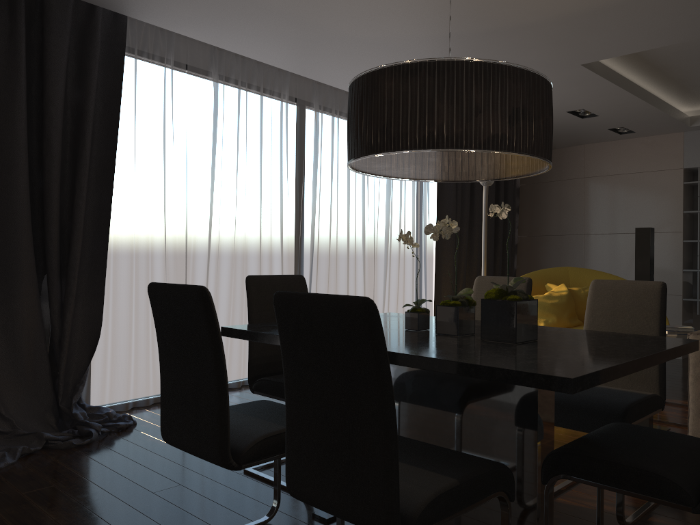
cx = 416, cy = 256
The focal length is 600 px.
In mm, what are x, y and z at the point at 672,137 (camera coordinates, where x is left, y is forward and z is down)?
(-2852, 6692, -1329)

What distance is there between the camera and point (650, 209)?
22.4 feet

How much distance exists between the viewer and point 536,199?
7941mm

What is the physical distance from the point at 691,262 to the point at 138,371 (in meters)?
5.76

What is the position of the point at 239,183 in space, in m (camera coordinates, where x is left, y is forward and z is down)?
(1.43, 4.87, -0.59)

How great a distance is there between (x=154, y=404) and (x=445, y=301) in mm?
2928

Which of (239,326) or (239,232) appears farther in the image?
(239,232)

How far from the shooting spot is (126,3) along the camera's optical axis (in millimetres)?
3447

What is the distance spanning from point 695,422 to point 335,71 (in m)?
3.45

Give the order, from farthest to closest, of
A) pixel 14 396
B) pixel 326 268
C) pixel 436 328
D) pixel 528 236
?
pixel 528 236
pixel 326 268
pixel 14 396
pixel 436 328

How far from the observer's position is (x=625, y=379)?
110 inches

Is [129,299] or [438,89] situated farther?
[129,299]

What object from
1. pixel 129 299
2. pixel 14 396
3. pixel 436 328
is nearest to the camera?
pixel 436 328

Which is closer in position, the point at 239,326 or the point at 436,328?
the point at 436,328

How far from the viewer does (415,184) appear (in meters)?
6.76

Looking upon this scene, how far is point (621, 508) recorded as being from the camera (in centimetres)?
233

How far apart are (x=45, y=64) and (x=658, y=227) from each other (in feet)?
19.5

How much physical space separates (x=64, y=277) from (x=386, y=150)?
267cm

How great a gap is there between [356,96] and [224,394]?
113 cm

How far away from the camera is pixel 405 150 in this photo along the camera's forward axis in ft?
6.64

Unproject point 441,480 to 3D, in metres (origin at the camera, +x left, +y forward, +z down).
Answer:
(-0.06, 1.53, 0.57)

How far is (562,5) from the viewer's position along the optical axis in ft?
11.2

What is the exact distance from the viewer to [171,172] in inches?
171
